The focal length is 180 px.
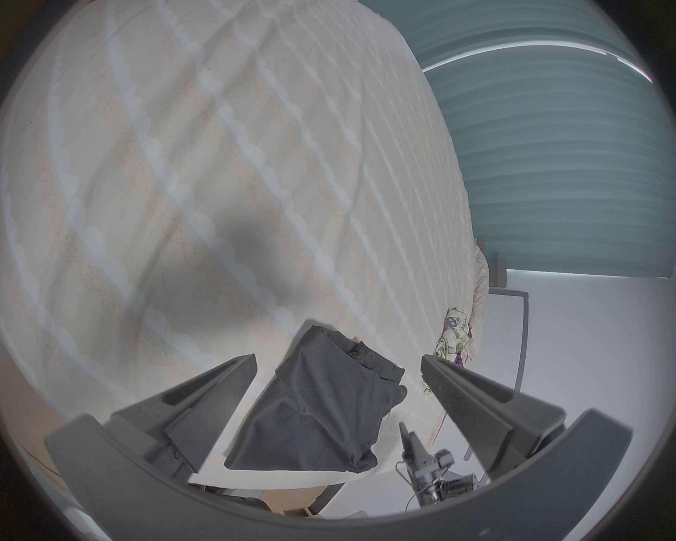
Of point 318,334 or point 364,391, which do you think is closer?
point 318,334

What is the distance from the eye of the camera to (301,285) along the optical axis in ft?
0.623

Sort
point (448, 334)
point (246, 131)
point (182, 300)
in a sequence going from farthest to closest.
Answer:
point (448, 334)
point (246, 131)
point (182, 300)

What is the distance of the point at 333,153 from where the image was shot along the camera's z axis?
20.9cm

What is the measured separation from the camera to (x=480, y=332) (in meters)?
0.935

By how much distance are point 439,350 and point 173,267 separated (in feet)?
2.303

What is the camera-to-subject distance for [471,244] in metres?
0.985

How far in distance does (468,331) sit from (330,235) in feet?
2.189

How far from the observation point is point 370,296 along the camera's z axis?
275 millimetres

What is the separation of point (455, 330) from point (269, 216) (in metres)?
0.672

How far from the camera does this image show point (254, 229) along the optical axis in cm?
15.3

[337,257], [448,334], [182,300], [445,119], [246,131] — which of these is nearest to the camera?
[182,300]

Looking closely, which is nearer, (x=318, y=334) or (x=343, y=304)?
(x=318, y=334)

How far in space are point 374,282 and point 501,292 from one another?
1672mm

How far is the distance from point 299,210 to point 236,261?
0.269 feet

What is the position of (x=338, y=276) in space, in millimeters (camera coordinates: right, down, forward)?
(1, 7, 226)

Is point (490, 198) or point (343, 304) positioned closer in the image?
point (343, 304)

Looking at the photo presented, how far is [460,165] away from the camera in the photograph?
1.073 meters

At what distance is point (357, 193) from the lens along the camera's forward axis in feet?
0.796

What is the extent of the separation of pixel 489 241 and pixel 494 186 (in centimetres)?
56.9

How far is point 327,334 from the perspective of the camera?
0.198m

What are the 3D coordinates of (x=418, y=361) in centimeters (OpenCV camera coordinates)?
(21.9, 24.8, 44.2)

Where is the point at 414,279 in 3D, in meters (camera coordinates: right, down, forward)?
(0.171, 0.018, 0.385)
